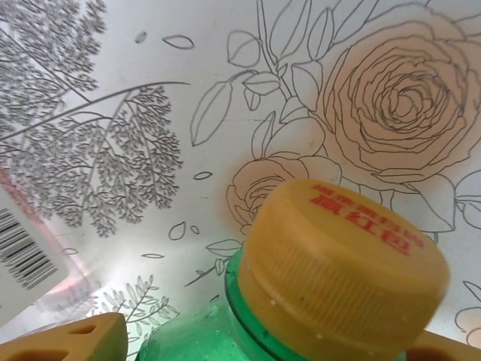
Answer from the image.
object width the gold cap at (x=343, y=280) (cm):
3.3
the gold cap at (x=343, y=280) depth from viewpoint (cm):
5.0
